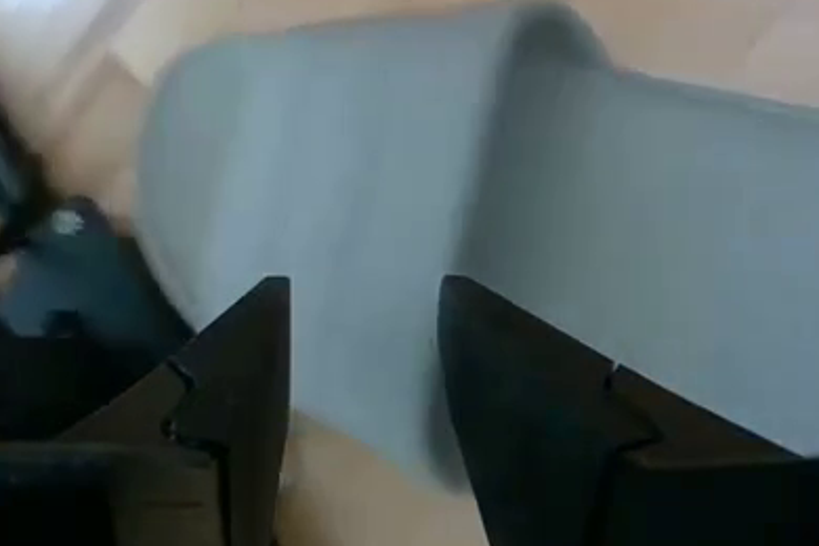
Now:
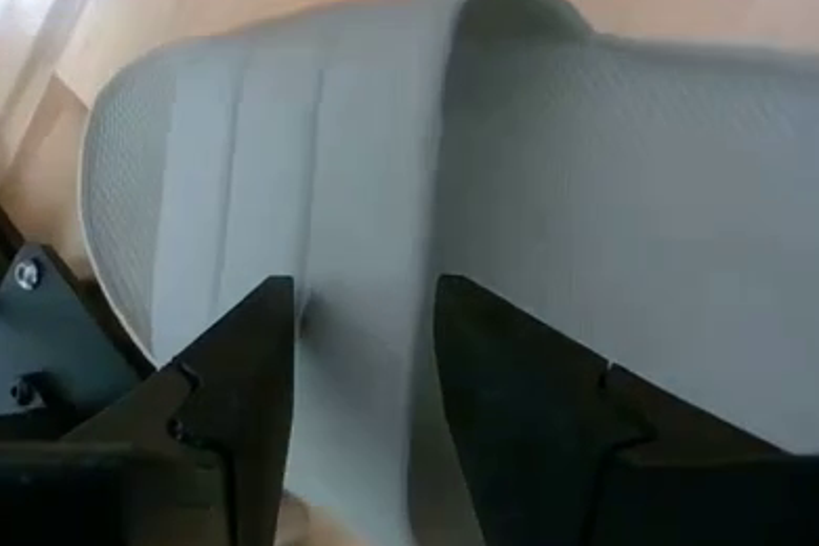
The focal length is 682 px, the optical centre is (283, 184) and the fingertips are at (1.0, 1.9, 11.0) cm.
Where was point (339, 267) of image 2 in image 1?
[373, 255]
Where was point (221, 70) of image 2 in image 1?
[282, 65]
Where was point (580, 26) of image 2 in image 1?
[602, 57]
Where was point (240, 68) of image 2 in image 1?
[300, 65]
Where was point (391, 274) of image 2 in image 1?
[424, 262]
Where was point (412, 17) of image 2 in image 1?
[460, 40]
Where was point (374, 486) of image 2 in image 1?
[396, 424]
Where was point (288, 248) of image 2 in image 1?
[332, 234]
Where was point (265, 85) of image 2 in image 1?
[323, 83]
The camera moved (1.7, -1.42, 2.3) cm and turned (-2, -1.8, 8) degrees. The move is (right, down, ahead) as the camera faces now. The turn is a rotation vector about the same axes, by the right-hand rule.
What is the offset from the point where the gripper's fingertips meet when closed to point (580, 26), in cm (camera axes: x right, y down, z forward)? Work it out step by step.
Match in image 1: (602, 57)
Lens distortion: small
With the camera's turn undone = (602, 57) rotated by (2, 1.8, -8) degrees = (608, -16)
Parallax in y = -16 - 26 = -42 px
Pixels from centre = -16 - 184 = -200 px
Depth = (focal length · move down - pixels from centre · move ahead) / parallax = (682 · (-1.42) - (-200) · 2.3) / (-42) = (-968.44 - (-460)) / (-42) = -508.44 / (-42) = 12.1 cm
Right of the camera = (x - centre x) · depth / focal length = (580 - 283) · 12.1 / 682 = 5.3 cm
Down from the camera = (y - centre y) · depth / focal length = (26 - 184) · 12.1 / 682 = -2.8 cm
Offset = (right, down, depth) - fingertips = (5.3, -2.8, 12.1) - (1.0, 1.9, 11.0) = (4.3, -4.7, 1.1) cm
Would the fingertips close on that exact spot? no
